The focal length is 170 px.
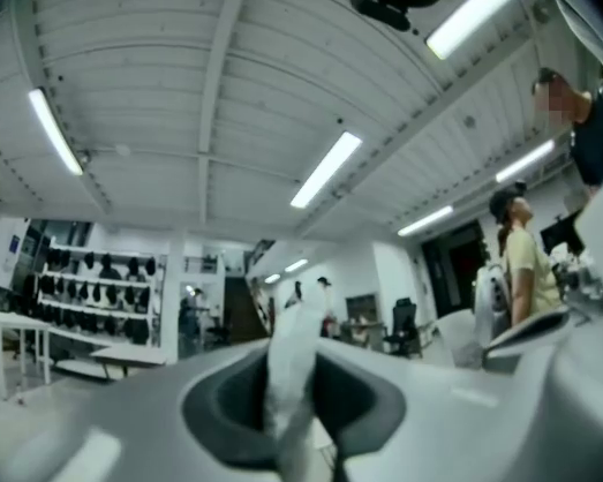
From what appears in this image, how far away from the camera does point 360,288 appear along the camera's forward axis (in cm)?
363.5

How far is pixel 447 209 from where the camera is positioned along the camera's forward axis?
8.891ft

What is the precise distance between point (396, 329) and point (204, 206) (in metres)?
4.076

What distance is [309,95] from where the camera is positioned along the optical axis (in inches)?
55.54

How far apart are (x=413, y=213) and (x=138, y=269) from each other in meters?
5.124

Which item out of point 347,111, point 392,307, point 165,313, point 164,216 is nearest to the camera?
point 347,111

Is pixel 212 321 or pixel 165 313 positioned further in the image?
pixel 212 321

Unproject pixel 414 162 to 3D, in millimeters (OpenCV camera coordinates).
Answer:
(1667, -1179, 2246)

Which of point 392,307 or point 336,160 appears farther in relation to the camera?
point 392,307

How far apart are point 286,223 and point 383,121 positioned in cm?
253.3

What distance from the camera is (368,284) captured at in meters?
3.493

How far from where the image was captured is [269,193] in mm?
2724

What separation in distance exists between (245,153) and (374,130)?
5.108 feet

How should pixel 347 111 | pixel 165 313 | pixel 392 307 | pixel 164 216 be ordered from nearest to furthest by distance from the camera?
1. pixel 347 111
2. pixel 165 313
3. pixel 164 216
4. pixel 392 307

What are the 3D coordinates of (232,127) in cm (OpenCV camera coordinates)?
(-71.9, -123.4, 161.6)

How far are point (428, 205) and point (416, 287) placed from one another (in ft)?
7.176

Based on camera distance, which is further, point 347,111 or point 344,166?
point 344,166

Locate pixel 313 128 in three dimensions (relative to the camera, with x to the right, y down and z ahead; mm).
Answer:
(139, -1243, 1758)

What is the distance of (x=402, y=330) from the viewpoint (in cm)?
280.3

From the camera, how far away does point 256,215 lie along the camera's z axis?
10.685 feet

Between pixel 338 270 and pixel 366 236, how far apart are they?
1127 millimetres

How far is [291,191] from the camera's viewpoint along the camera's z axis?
274.8 cm

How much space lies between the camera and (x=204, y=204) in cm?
245.3
